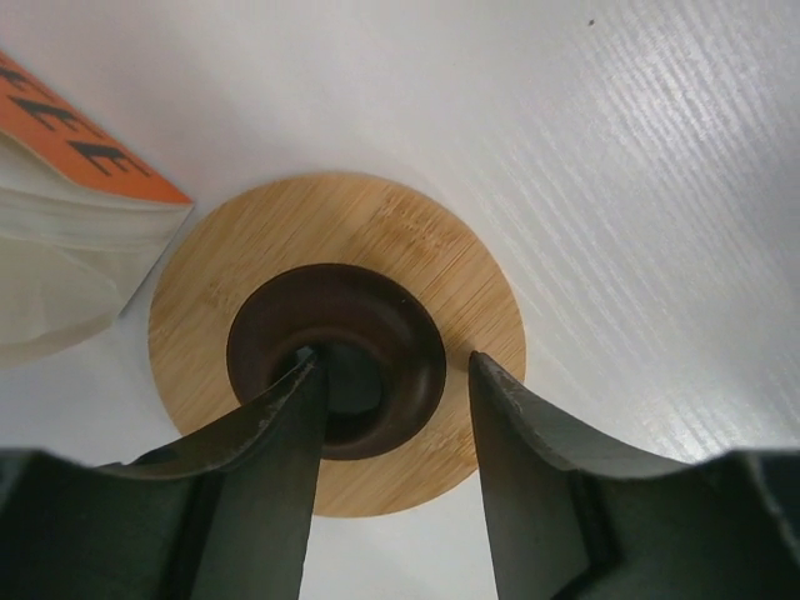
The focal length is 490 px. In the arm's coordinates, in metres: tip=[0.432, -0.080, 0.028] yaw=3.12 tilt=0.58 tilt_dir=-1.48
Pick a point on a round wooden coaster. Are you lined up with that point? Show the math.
Round wooden coaster: pixel (368, 221)
Spot straight below the gripper: (398, 361)
Offset right in the picture ≈ -0.009 m
Offset up in the picture ≈ 0.042 m
Picture right, in the arm's axes = (cos(yaw), sin(yaw)) = (cos(3.12), sin(3.12)) = (-1.000, 0.022)
Picture up, in the arm's axes = (-sin(yaw), cos(yaw)) = (-0.022, -1.000)
Move = offset right × picture right + offset up × picture up = -0.009 × (-1.000, 0.022) + 0.042 × (-0.022, -1.000) = (0.008, -0.042) m
Goal = tip + move = (0.432, -0.080) + (0.008, -0.042) = (0.440, -0.122) m
Distance to move = √(0.008² + (-0.042)²) = 0.043 m
Lined up (within 0.02 m)? 0.043 ≥ 0.02, so no
